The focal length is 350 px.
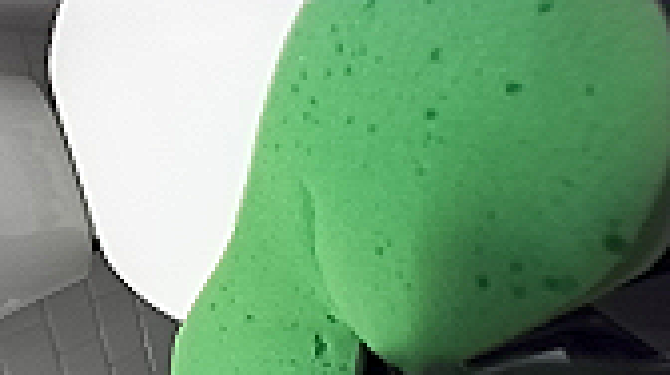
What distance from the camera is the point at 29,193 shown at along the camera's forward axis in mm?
490

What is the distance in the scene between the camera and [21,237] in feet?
1.593

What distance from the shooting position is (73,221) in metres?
0.528

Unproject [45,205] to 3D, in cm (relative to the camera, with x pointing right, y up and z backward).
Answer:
(-40.6, -2.2, -50.2)

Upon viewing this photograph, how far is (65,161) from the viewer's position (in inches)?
20.40

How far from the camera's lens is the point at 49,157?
0.507m

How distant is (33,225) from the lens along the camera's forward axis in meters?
0.494

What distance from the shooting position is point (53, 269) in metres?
0.525

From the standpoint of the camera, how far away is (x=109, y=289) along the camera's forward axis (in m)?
0.756

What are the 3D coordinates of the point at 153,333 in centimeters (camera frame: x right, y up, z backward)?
(-41.6, -34.5, -84.0)

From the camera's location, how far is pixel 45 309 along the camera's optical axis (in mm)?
666
